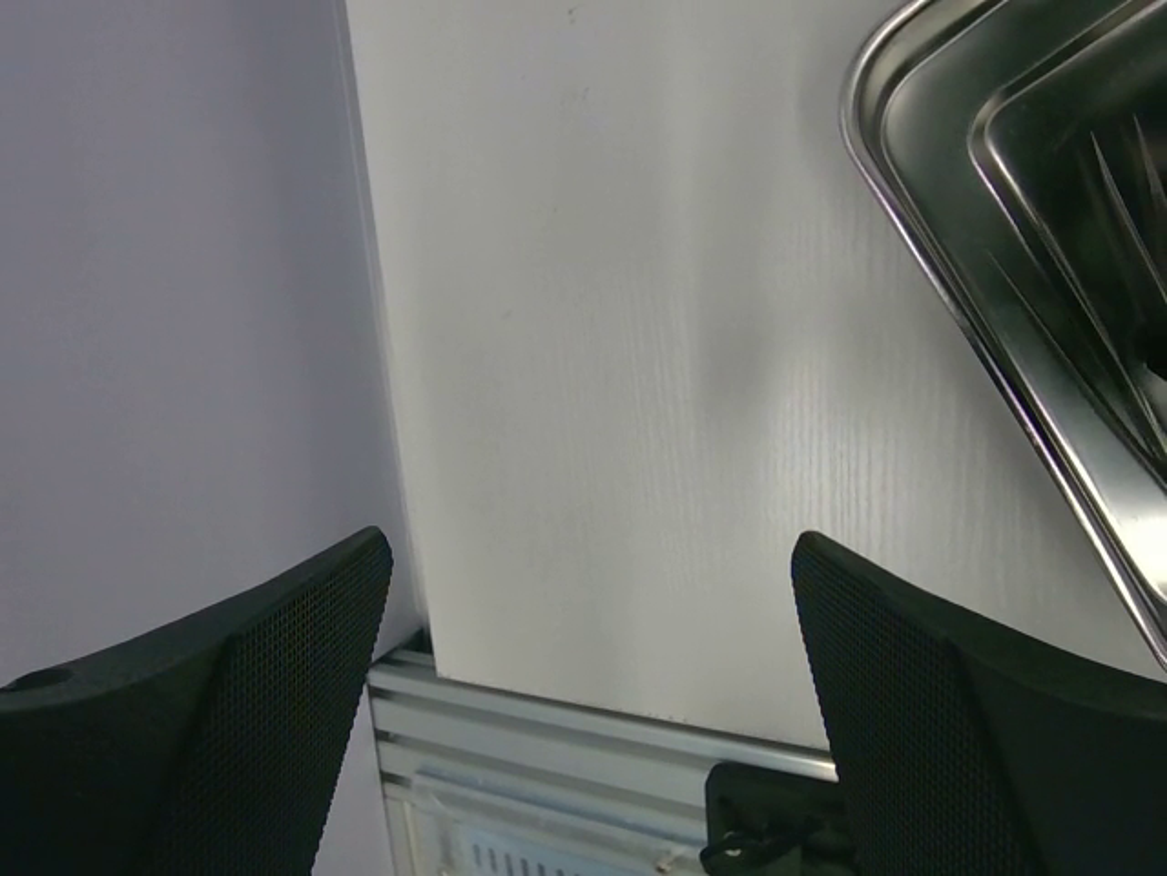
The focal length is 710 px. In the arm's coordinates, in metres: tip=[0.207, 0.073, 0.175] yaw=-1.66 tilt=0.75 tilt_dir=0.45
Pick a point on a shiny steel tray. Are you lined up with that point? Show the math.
Shiny steel tray: at (1007, 119)
Going straight down, the gripper lands at: (766, 411)
Error right in the picture ~ 0.076 m
Error up in the picture ~ 0.106 m
Picture right, in the arm's axes = (cos(yaw), sin(yaw)) = (cos(-1.66), sin(-1.66)) = (-0.089, -0.996)
Picture up, in the arm's axes = (-sin(yaw), cos(yaw)) = (0.996, -0.089)
Move = error right * picture right + error up * picture up = 0.076 * (-0.089, -0.996) + 0.106 * (0.996, -0.089) = (0.099, -0.085) m
Goal = tip + move = (0.207, 0.073) + (0.099, -0.085) = (0.306, -0.012) m
Length of the move = sqrt(0.099**2 + (-0.085)**2) = 0.130 m
Lined up (within 0.02 m)? 0.130 >= 0.02, so no
